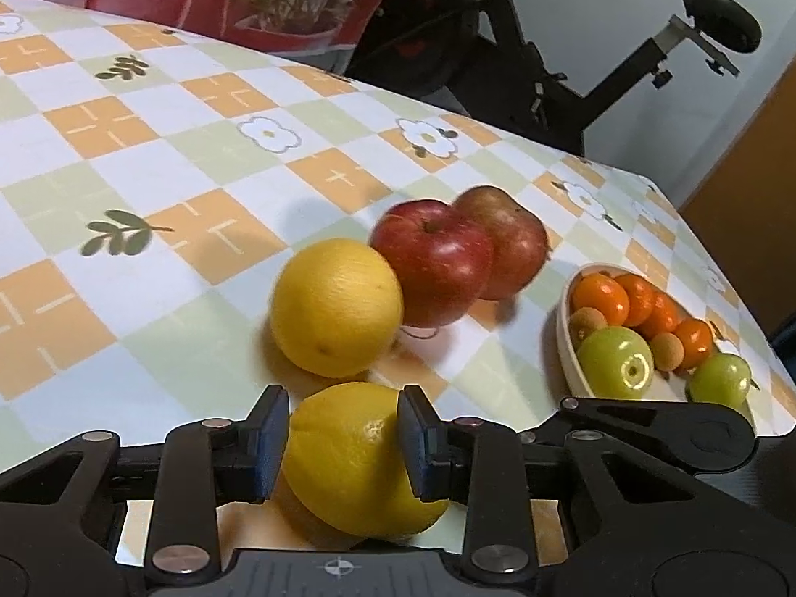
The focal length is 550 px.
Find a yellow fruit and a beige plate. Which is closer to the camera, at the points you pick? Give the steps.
Yellow fruit: at (336, 303), depth ≈ 20.6 cm
Beige plate: at (667, 385), depth ≈ 33.1 cm
Comparison: 20.6 < 33.1
Closer: yellow fruit
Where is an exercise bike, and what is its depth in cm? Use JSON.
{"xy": [421, 45], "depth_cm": 134.2}
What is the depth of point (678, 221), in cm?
60.6
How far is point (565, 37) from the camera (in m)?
1.347
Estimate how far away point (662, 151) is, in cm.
131.1
